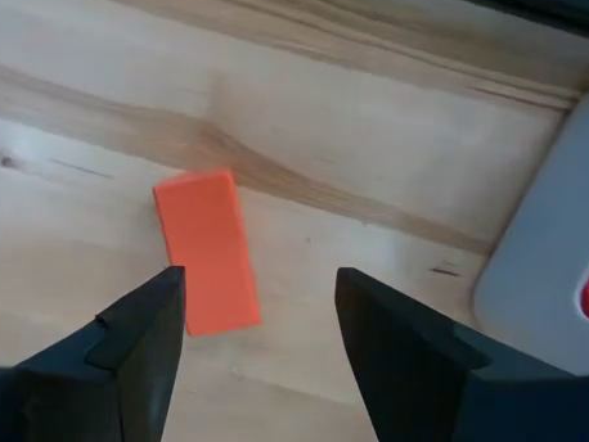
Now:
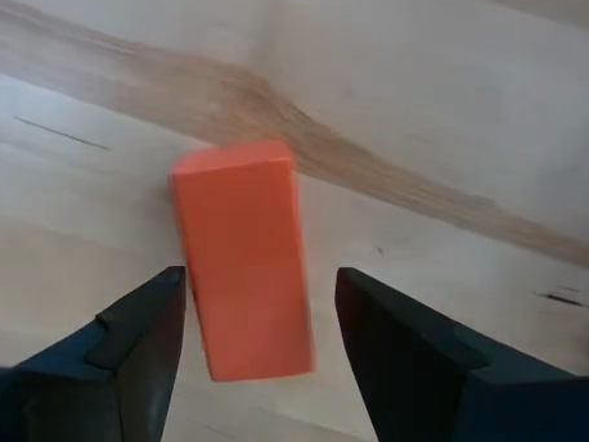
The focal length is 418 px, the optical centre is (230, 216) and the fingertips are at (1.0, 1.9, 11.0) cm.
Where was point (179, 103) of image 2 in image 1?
[159, 144]
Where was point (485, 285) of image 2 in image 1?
[389, 264]
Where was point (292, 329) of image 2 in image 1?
[242, 293]
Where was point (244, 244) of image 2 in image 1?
[205, 234]
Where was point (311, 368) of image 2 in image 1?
[258, 321]
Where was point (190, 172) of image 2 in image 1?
[167, 187]
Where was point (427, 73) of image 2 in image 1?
[328, 117]
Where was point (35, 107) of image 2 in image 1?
[61, 151]
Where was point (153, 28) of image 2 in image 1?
[139, 95]
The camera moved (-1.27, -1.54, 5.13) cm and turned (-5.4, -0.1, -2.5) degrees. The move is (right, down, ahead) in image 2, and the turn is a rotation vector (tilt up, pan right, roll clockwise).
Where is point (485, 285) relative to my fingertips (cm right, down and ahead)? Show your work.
Match in image 1: (389, 264)
Lens distortion: small
With the camera's turn undone = (389, 264) rotated by (5.4, 0.1, 2.5) degrees = (387, 231)
Parallax in x = 387 - 485 = -98 px
Pixels from centre = 387 - 230 = 157 px
Depth = (focal length · move right - pixels from centre · move ahead) / parallax = (418 · (-1.27) - 157 · 5.13) / (-98) = (-530.86 - 805.41) / (-98) = -1336.27 / (-98) = 13.6 cm
Right of the camera = (x - centre x) · depth / focal length = (485 - 230) · 13.6 / 418 = 8.3 cm
Down from the camera = (y - centre y) · depth / focal length = (285 - 216) · 13.6 / 418 = 2.2 cm
Offset = (right, down, depth) - fingertips = (8.3, 2.2, 13.6) - (1.0, 1.9, 11.0) = (7.3, 0.3, 2.6) cm
Would closing now pinch that exact spot? no
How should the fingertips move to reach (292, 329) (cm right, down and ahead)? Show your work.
Match in image 1: (242, 293)
Lens distortion: small
With the camera's turn undone = (242, 293) rotated by (5.4, 0.1, 2.5) degrees = (240, 253)
Parallax in y = 253 - 329 = -76 px
Pixels from centre = 253 - 216 = 37 px
Depth = (focal length · move down - pixels from centre · move ahead) / parallax = (418 · (-1.54) - 37 · 5.13) / (-76) = (-643.72 - 189.81) / (-76) = -833.53 / (-76) = 11.0 cm
Right of the camera = (x - centre x) · depth / focal length = (292 - 230) · 11.0 / 418 = 1.6 cm
Down from the camera = (y - centre y) · depth / focal length = (329 - 216) · 11.0 / 418 = 3.0 cm
Offset = (right, down, depth) - fingertips = (1.6, 3.0, 11.0) - (1.0, 1.9, 11.0) = (0.6, 1.1, 0.0) cm
Would closing now pinch that exact spot? maybe
